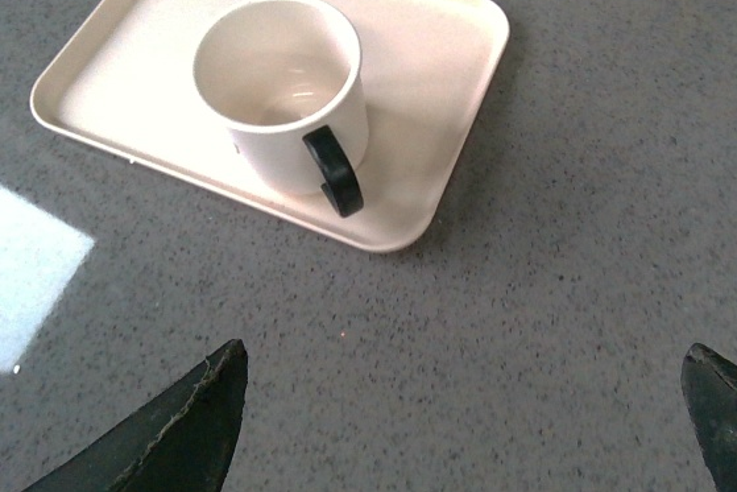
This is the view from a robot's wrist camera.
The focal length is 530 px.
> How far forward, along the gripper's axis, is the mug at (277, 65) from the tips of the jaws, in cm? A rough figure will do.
28 centimetres
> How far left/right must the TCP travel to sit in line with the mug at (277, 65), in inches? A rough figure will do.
4 inches left
